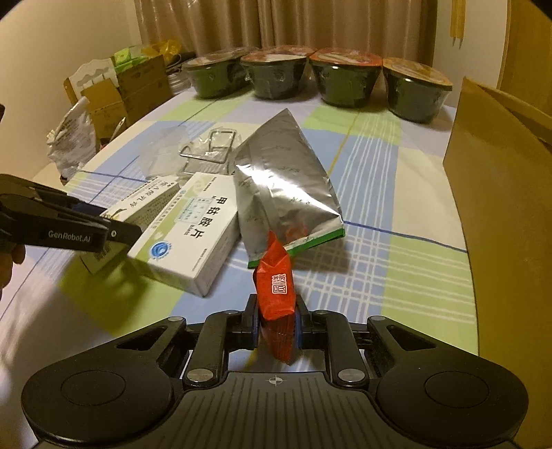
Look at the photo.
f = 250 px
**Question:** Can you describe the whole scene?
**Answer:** A black gripper in the foreground is at a small shiny red-orange item over a wooden table, while a second black gripper comes in from the left beside a grey-and-white item. A white box-like item, a silver packet and clear plastic packaging lie in the middle of the table. Four dark round containers line the far side, and brown cardboard boxes stand at the right and at the back left.

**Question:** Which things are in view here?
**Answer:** Two black grippers, a red-orange item, a silver packet, a white box-like item, a grey-and-white item, clear plastic packaging, four dark round containers, cardboard boxes and a wooden table.

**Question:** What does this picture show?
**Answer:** A robot gripper reaches over a wooden table holding packets, boxes and a row of dark containers, with another gripper at the left.

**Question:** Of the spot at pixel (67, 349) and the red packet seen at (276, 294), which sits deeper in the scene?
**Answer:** the spot at pixel (67, 349)

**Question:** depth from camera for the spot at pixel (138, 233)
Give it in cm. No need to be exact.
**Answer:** 21 cm

